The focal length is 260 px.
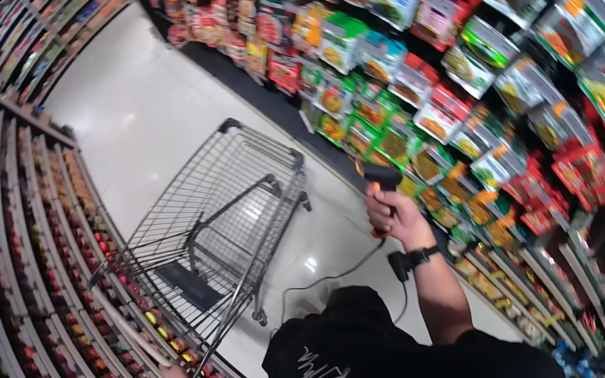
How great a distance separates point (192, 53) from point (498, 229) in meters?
2.461

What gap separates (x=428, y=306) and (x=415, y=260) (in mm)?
105

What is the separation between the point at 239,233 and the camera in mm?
1167

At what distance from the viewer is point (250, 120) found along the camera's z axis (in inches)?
68.05

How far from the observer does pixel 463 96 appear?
0.591m

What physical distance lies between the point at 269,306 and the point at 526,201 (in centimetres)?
148.6

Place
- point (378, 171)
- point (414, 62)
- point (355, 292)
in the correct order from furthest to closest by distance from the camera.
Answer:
1. point (355, 292)
2. point (414, 62)
3. point (378, 171)

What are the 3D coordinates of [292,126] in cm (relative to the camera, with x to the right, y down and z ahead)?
(-7.1, -41.6, 168.6)

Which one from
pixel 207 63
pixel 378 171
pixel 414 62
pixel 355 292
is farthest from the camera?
pixel 207 63

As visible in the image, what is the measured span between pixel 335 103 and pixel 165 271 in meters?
0.962

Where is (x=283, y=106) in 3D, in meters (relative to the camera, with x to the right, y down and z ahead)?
(-0.136, -0.559, 1.698)

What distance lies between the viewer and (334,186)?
1686 millimetres

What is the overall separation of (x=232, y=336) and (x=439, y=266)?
1479 mm

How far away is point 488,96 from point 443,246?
1031 mm

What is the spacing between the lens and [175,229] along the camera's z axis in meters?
1.010

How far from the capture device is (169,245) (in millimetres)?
1039

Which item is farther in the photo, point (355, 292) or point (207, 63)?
point (207, 63)

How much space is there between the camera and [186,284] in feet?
2.847

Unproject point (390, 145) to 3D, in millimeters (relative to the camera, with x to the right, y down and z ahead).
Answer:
(356, -181, 999)

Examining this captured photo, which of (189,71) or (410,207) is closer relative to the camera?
(410,207)

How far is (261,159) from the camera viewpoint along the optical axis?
1.253 meters

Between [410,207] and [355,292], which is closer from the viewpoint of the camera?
[410,207]

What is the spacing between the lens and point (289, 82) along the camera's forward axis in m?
1.172
